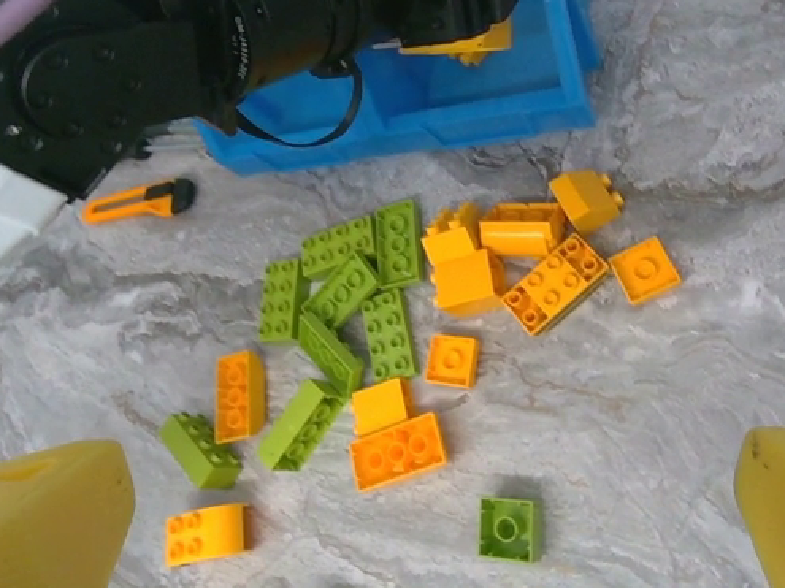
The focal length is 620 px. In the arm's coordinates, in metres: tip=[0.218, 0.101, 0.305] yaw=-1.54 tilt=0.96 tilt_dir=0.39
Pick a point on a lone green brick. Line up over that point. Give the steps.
Lone green brick: pixel (508, 526)
Going straight down, the gripper lands at: (680, 494)
Gap right in the picture: about -0.092 m
Gap up in the picture: about -0.014 m
Picture right, in the arm's axes = (cos(yaw), sin(yaw)) = (cos(-1.54), sin(-1.54)) = (0.031, -1.000)
Picture up, in the arm's axes = (-sin(yaw), cos(yaw)) = (1.000, 0.031)
Move = gap right * picture right + gap up * picture up = -0.092 * (0.031, -1.000) + (-0.014) * (1.000, 0.031) = (-0.017, 0.092) m
Goal = tip + move = (0.218, 0.101) + (-0.017, 0.092) = (0.201, 0.193) m
Length of the move = sqrt((-0.017)^2 + 0.092^2) = 0.094 m
Lined up already (within 0.02 m)? 0.094 >= 0.02, so no
